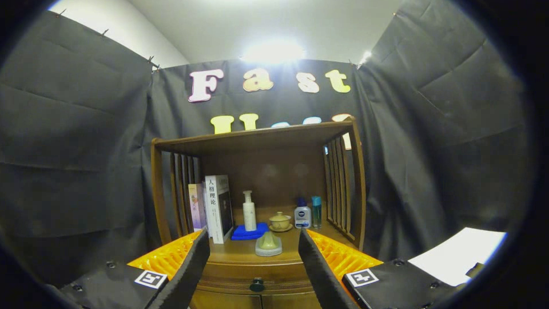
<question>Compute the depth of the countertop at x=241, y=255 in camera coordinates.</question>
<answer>about 17.5in</answer>
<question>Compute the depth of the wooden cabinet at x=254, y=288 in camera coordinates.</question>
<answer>about 14.5in</answer>
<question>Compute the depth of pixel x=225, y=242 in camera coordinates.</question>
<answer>about 21.4in</answer>
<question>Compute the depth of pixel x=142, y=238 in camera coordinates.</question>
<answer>about 29.4in</answer>
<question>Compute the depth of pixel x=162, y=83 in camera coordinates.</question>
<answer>about 43.6in</answer>
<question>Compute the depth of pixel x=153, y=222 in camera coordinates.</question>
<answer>about 33.3in</answer>
